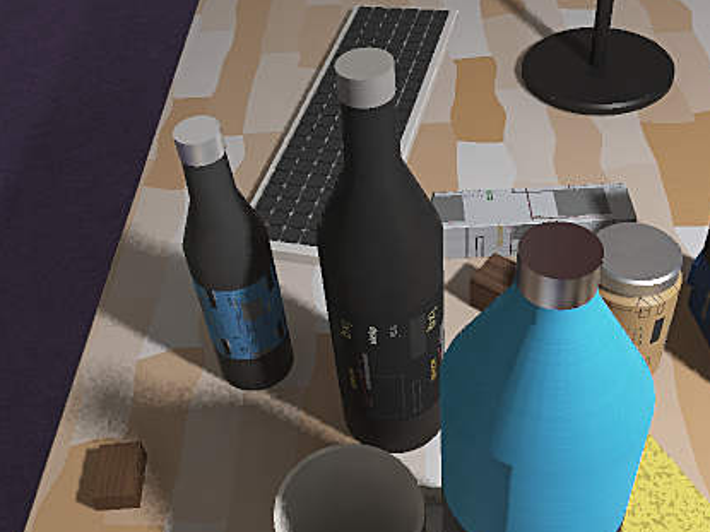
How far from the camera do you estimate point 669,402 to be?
0.62 meters

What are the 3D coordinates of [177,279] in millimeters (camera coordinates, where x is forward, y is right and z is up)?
(751, -160, -12)

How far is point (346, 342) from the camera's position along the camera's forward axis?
536mm

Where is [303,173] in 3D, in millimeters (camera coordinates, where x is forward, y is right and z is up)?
(818, -50, 91)

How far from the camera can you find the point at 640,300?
56.5 centimetres

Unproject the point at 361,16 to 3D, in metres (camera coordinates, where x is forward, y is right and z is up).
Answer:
(1.016, 0.008, 0.304)

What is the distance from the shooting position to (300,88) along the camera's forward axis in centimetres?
94.9

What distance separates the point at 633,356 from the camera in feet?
1.12

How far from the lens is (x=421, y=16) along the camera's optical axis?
1.00 m

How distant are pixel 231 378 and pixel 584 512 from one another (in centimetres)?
35.5

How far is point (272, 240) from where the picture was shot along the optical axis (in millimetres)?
755

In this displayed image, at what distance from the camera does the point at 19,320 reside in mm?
1775

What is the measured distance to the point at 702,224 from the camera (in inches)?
29.34

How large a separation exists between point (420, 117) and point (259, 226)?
0.35 metres
